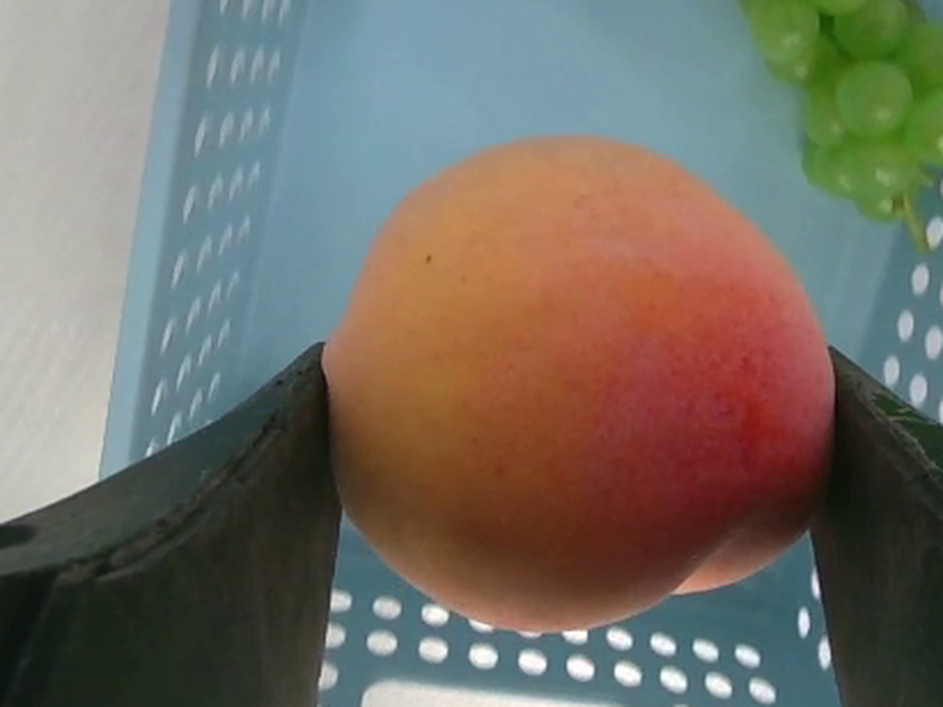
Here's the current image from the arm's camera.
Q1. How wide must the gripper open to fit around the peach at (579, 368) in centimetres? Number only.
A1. 6.6

